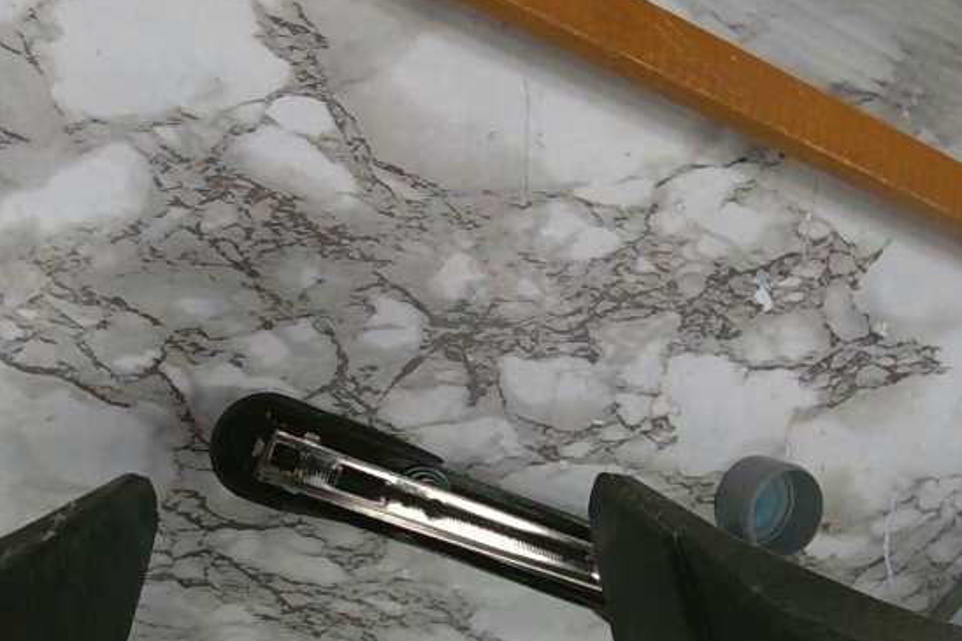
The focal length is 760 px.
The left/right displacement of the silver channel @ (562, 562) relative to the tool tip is 5.0 centimeters to the right.
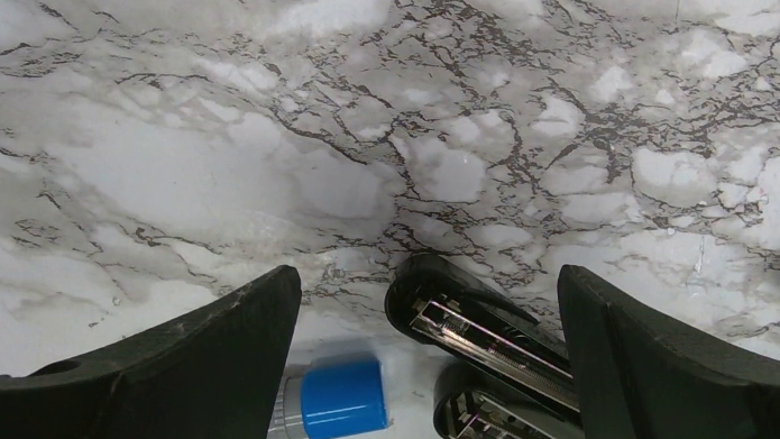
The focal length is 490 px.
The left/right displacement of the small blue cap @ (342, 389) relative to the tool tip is 3.6 centimeters to the left.
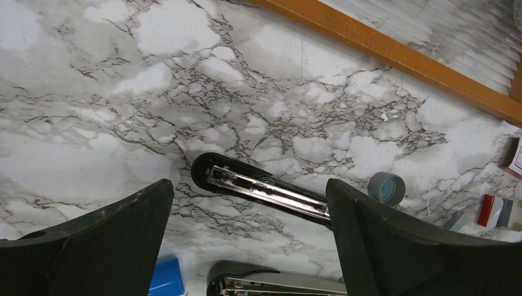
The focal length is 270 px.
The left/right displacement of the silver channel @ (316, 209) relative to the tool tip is 5.1 centimeters to the right.
